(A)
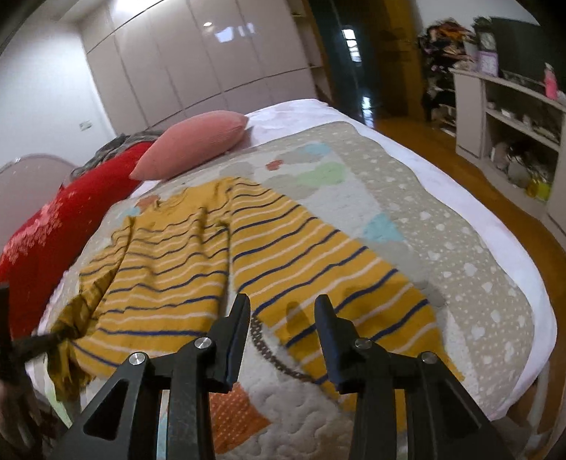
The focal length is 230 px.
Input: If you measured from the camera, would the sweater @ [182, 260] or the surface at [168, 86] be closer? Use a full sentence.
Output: In this photo, of the sweater @ [182, 260] and the surface at [168, 86], the one closer to the camera is the sweater @ [182, 260].
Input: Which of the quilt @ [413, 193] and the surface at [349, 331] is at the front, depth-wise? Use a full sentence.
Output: From the camera's viewpoint, the closer of the quilt @ [413, 193] and the surface at [349, 331] is the surface at [349, 331].
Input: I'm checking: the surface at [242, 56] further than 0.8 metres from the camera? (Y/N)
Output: Y
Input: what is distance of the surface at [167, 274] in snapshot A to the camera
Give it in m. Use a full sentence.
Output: The image puts the surface at [167, 274] in snapshot A at a depth of 0.276 metres.
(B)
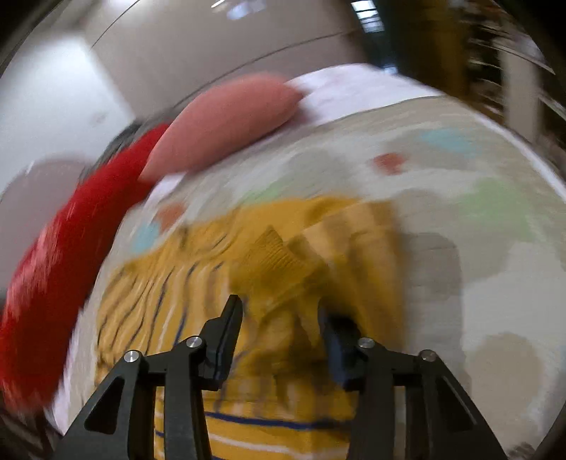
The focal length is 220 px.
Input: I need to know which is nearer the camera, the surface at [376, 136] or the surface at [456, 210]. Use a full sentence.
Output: Comparing the surface at [376, 136] and the surface at [456, 210], the smaller distance from the camera belongs to the surface at [456, 210].
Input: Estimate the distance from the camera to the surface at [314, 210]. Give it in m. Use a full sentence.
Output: In camera coordinates, the surface at [314, 210] has a depth of 0.201 metres.
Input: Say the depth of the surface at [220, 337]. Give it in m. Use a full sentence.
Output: The depth of the surface at [220, 337] is 0.081 metres.
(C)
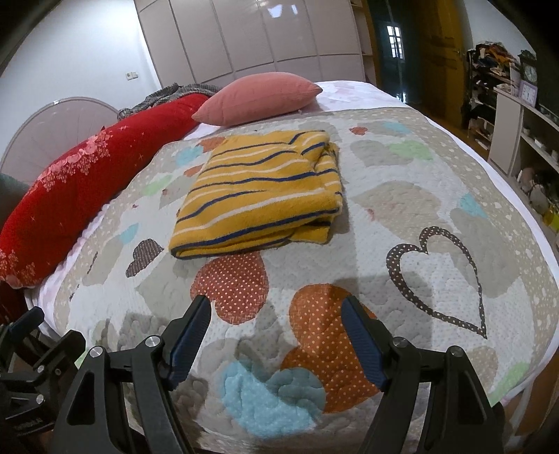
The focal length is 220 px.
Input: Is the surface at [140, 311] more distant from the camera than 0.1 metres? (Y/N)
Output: Y
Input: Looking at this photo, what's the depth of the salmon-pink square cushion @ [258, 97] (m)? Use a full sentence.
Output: The distance from the camera to the salmon-pink square cushion @ [258, 97] is 0.534 metres.
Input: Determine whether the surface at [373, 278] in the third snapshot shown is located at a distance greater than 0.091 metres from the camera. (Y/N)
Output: Y
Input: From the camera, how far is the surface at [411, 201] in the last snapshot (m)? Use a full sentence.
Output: The estimated depth of the surface at [411, 201] in the last snapshot from the camera is 0.225 metres.
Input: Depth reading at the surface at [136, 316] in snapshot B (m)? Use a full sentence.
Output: The estimated depth of the surface at [136, 316] in snapshot B from the camera is 0.231 metres.
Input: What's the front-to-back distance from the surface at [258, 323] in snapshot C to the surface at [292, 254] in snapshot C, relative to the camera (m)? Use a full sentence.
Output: The extra depth of the surface at [292, 254] in snapshot C over the surface at [258, 323] in snapshot C is 0.045 metres.
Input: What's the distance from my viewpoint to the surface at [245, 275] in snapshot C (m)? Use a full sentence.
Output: In camera coordinates, the surface at [245, 275] in snapshot C has a depth of 0.208 metres.
